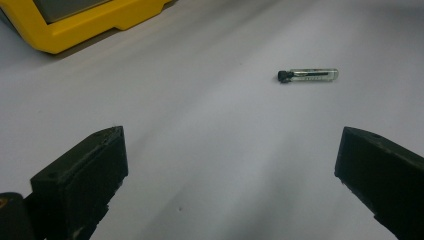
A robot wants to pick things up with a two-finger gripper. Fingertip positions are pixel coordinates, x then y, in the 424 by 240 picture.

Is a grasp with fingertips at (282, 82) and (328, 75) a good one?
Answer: No

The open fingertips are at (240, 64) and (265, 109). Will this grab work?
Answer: No

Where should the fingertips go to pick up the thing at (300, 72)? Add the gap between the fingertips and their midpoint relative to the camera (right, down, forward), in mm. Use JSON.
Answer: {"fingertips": [[300, 67], [311, 91]], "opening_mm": 30, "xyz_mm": [82, -36, 190]}

